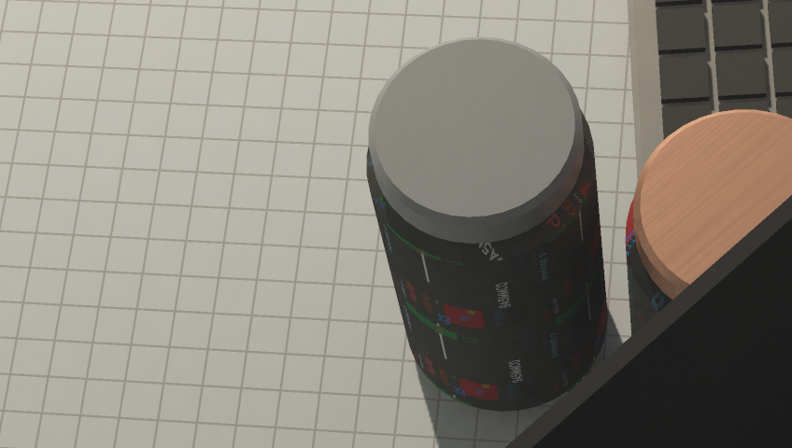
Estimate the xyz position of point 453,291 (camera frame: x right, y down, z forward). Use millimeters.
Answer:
(17, 20, 770)

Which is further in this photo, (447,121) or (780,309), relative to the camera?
(447,121)

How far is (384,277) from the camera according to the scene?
0.88 metres

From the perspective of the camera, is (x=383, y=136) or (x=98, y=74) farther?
(x=98, y=74)

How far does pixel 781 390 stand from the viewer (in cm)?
73.0

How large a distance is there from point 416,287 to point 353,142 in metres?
0.13

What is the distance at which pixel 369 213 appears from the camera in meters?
0.89

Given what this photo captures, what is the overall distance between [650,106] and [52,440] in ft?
0.75

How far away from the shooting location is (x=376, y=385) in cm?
86.4

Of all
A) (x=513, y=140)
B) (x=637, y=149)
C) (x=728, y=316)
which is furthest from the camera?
(x=637, y=149)

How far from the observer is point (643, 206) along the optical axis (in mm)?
742

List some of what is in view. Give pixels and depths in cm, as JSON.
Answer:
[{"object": "jar", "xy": [490, 221], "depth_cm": 73.2}]

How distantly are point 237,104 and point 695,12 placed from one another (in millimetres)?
162

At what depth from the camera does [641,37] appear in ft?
2.94

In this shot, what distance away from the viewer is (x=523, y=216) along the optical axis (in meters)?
0.73

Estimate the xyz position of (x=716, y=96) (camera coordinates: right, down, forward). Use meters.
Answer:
(0.108, -0.043, 0.882)

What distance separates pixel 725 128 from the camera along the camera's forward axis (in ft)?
2.46

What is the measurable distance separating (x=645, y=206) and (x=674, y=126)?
138mm
